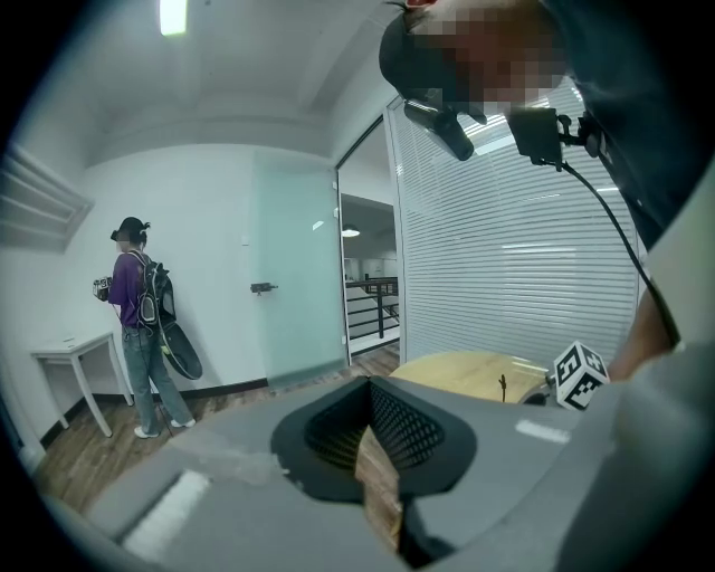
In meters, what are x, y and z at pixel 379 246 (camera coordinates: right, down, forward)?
(0.296, -0.718, 2.716)

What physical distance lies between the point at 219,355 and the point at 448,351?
1800 millimetres

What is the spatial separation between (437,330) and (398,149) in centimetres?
117.0

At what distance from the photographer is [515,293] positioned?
0.538 metres

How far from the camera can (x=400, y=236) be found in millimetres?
1002

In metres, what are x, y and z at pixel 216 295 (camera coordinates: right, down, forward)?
(-1.245, 0.049, 1.186)

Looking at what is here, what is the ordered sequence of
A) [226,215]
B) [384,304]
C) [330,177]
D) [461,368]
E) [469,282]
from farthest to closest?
[384,304], [330,177], [226,215], [469,282], [461,368]

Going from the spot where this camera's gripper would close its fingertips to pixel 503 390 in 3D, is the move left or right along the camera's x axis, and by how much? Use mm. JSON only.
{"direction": "right", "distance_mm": 386}

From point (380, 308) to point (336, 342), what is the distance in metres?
0.960

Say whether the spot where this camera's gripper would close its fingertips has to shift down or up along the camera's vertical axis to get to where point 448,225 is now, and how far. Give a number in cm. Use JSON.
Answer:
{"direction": "up", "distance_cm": 37.7}

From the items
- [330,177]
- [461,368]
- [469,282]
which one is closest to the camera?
[461,368]

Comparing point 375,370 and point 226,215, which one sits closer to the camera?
point 226,215

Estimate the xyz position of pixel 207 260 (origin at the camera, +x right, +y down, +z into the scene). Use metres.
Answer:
(-1.312, -0.248, 1.133)

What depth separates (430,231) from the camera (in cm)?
84.3

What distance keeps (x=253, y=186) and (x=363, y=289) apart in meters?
1.822

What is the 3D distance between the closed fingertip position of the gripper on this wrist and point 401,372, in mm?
499

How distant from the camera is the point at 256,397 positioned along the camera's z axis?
125.8 centimetres

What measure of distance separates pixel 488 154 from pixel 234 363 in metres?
2.284

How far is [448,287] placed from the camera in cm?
79.6

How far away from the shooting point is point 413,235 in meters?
0.929

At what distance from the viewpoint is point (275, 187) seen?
4.477 feet

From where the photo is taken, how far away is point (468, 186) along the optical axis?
0.637 metres

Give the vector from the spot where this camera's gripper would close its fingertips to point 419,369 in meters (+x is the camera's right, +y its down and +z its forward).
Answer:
(0.195, 0.225, 0.432)

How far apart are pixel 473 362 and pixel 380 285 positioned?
6.485 ft

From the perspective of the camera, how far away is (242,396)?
1240 mm

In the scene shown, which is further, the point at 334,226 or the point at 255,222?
the point at 334,226

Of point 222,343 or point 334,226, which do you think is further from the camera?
point 334,226
